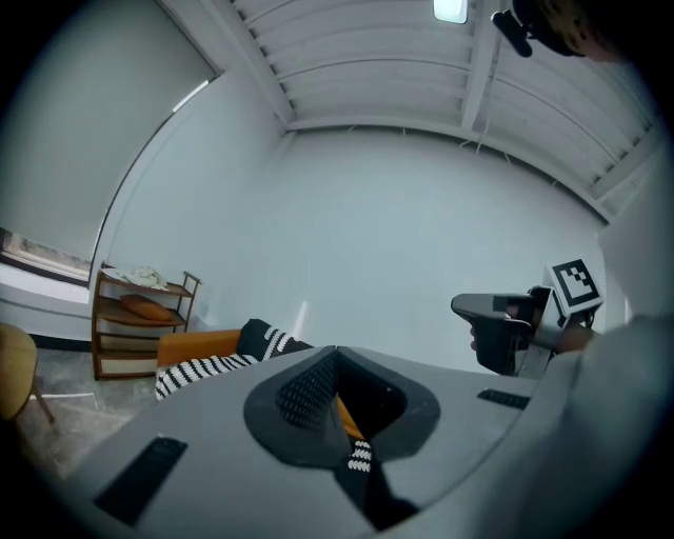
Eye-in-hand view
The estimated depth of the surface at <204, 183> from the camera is 36.6 inches.
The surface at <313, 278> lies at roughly 41.8 inches from the camera.
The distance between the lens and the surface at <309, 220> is 46.4 inches.
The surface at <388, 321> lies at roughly 35.4 inches from the camera.
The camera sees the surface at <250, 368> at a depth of 2.8 inches.
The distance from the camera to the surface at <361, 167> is 47.4 inches.
